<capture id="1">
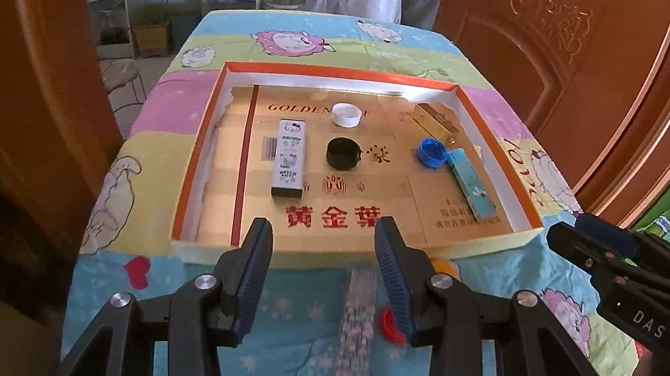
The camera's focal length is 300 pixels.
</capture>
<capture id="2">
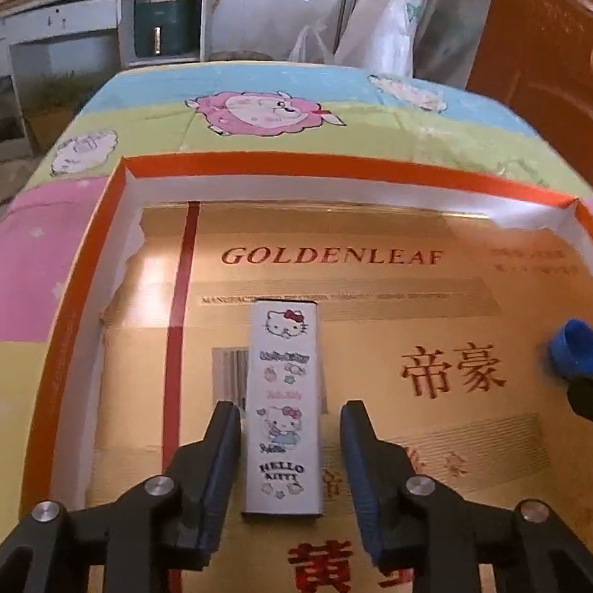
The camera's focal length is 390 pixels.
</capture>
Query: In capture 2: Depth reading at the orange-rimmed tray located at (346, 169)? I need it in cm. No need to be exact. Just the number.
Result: 19
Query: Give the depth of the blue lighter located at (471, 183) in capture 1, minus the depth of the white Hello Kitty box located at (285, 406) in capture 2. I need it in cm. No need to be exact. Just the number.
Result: 14
